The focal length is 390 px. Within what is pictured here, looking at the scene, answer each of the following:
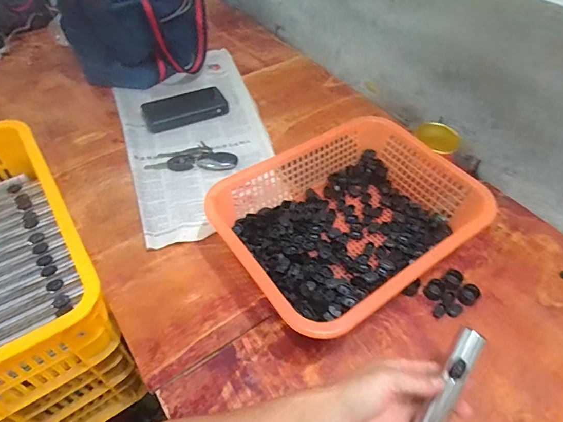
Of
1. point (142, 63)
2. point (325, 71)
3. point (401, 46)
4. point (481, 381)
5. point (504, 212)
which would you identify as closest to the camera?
point (481, 381)

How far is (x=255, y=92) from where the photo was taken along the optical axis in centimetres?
81.0

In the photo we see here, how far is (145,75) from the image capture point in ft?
2.637

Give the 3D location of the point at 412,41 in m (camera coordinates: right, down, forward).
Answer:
(0.227, -0.293, 0.674)

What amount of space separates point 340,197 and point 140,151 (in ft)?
1.163

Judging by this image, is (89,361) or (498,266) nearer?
(89,361)

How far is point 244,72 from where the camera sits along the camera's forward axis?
33.59 inches

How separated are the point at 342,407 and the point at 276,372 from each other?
3.94 inches

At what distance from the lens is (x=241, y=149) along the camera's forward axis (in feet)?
2.310

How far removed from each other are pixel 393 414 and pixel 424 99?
52.6 centimetres

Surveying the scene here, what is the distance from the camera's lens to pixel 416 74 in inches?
27.27

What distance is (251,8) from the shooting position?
3.294 feet

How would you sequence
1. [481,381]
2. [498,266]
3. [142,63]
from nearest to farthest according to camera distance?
1. [481,381]
2. [498,266]
3. [142,63]

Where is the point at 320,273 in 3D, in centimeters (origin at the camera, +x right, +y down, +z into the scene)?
(5.2, 8.4, 52.2)

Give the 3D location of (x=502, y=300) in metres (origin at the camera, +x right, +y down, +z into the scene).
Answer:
(0.292, 0.119, 0.516)

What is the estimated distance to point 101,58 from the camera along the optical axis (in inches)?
31.23

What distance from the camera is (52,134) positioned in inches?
27.14

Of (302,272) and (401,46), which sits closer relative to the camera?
(302,272)

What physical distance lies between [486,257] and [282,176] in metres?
0.318

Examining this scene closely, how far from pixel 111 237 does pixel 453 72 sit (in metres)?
0.594

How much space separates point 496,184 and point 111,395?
27.69 inches

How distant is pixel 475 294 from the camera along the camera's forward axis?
1.679ft

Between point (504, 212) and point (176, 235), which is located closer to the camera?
point (176, 235)
